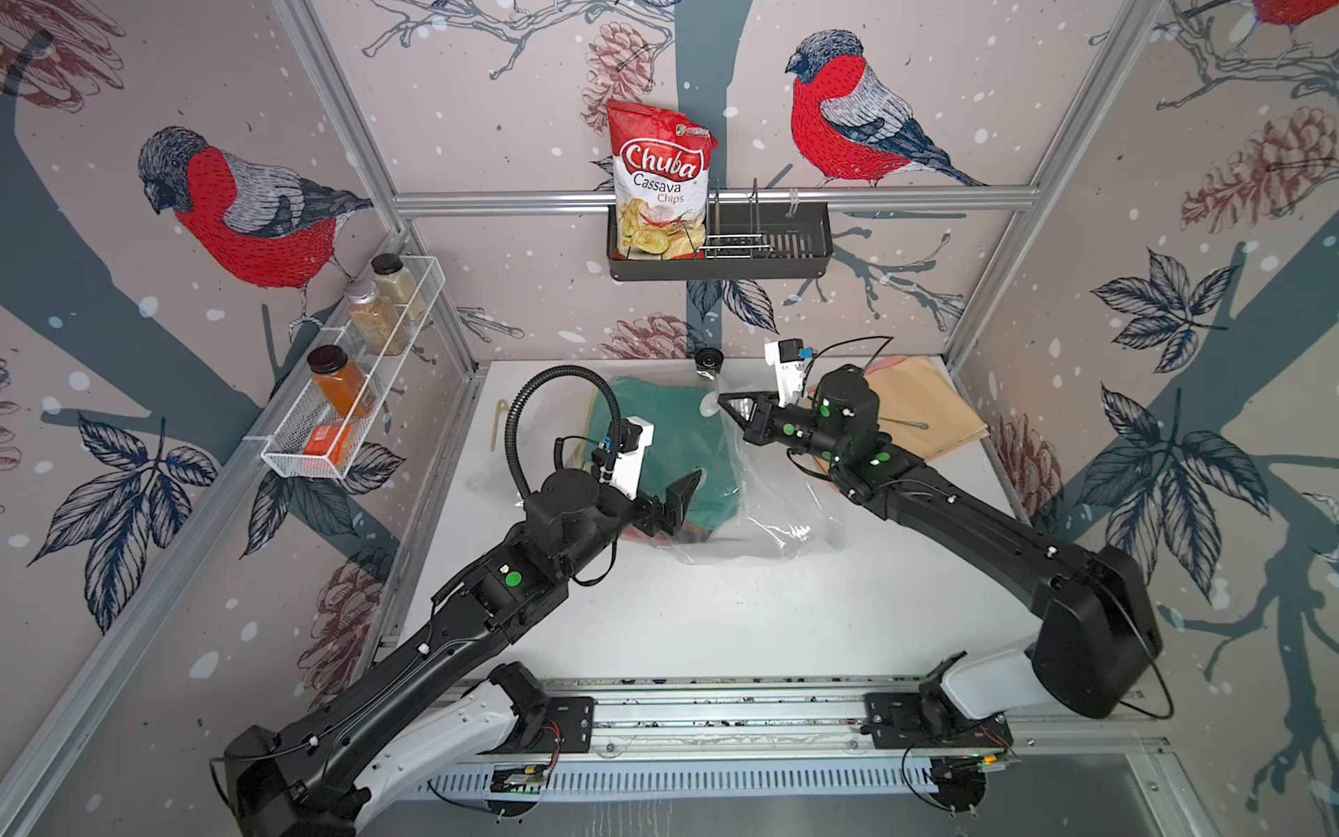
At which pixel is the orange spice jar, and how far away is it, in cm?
(339, 379), 67.4 cm
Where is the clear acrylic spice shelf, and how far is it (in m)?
(320, 427), 0.692 m
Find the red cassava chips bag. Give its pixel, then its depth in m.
(659, 155), 0.786 m
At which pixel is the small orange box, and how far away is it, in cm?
(327, 439), 68.5 cm
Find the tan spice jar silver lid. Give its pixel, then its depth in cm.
(374, 324), 76.7 cm
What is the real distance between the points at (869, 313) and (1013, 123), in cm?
44.9
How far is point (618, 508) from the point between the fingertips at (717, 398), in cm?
24.8
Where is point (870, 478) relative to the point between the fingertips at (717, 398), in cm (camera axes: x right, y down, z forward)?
16.7, 9.5, -16.9
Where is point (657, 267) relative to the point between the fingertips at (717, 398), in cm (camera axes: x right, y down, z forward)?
-9.8, -23.9, 16.2
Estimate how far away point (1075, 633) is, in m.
0.415
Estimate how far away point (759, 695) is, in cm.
77.9
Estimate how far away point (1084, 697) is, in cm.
43.8
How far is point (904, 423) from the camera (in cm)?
111.2
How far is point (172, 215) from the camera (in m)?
0.576
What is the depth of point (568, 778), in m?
0.711
